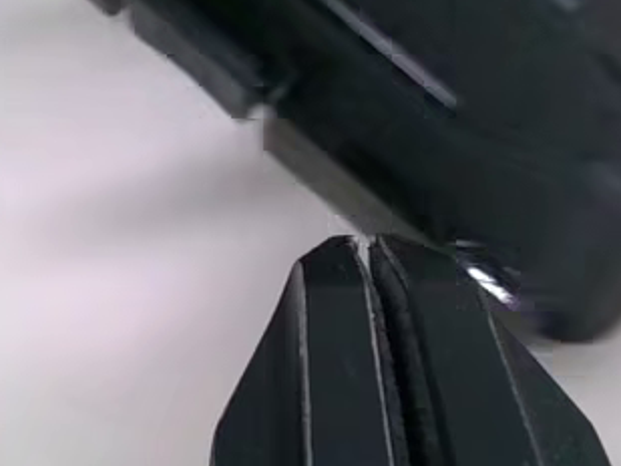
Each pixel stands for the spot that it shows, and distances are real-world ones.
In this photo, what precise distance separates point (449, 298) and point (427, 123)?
40mm

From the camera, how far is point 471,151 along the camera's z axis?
10.9 centimetres

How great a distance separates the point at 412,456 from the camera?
6.4 cm

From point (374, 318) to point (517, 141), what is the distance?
46 millimetres

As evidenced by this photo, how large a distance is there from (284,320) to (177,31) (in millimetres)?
54

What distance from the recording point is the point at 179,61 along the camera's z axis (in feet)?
0.39

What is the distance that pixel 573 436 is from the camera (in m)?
0.07

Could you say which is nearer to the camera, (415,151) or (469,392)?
(469,392)

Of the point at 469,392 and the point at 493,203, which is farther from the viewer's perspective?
the point at 493,203

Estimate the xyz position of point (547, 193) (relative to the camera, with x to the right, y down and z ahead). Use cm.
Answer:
(3.2, -0.5, 10.9)

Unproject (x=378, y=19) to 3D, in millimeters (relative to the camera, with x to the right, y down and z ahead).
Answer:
(9, -29, 109)

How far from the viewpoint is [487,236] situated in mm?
109

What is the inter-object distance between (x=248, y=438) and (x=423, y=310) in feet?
0.07

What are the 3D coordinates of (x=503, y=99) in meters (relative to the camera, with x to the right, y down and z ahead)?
(0.026, -0.018, 0.109)

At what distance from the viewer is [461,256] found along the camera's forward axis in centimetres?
11.1

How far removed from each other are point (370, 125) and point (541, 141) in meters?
0.02

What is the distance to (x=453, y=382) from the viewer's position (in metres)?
0.07

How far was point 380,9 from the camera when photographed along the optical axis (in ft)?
0.36

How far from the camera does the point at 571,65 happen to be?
0.11 meters

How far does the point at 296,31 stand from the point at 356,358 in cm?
5.6
